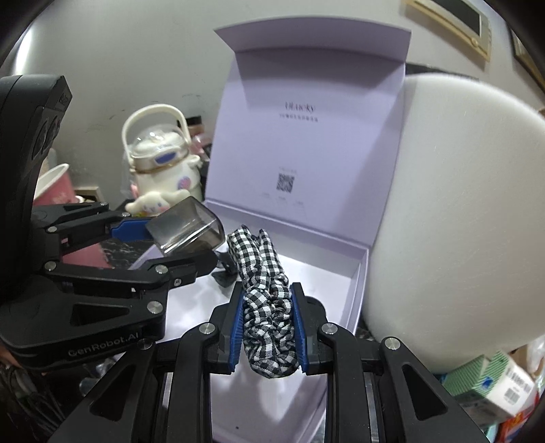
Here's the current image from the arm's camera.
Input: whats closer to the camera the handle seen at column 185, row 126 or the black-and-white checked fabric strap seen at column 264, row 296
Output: black-and-white checked fabric strap
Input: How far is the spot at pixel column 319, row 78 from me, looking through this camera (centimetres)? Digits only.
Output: 18
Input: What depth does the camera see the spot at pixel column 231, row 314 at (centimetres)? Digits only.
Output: 9
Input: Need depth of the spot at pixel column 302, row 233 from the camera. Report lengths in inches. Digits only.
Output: 9
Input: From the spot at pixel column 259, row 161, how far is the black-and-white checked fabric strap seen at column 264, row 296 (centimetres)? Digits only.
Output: 18
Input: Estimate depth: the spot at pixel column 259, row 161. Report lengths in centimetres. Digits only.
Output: 24
